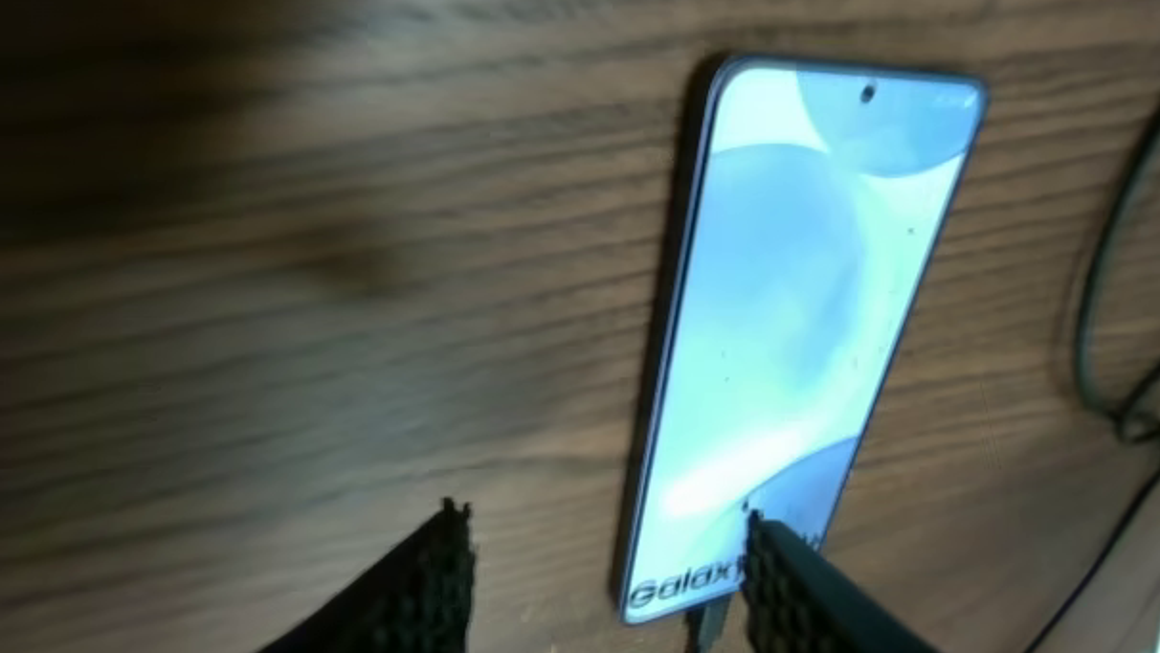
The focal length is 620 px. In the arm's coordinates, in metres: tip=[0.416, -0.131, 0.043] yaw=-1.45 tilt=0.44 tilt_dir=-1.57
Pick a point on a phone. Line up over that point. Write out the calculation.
Phone: pixel (827, 148)
Where the gripper would land: (513, 378)
Gap right in the picture ≈ 0.068 m
Gap up in the picture ≈ 0.045 m
Picture right, in the arm's axes = (cos(yaw), sin(yaw)) = (cos(-1.45), sin(-1.45)) = (0.121, -0.993)
Picture up, in the arm's axes = (-sin(yaw), cos(yaw)) = (0.993, 0.121)
Move = gap right × picture right + gap up × picture up = 0.068 × (0.121, -0.993) + 0.045 × (0.993, 0.121) = (0.053, -0.062) m
Target = tip + move = (0.416, -0.131) + (0.053, -0.062) = (0.469, -0.193) m
Length of the move = √(0.053² + (-0.062)²) = 0.082 m
Lined up to begin with (within 0.02 m)? 0.082 ≥ 0.02, so no
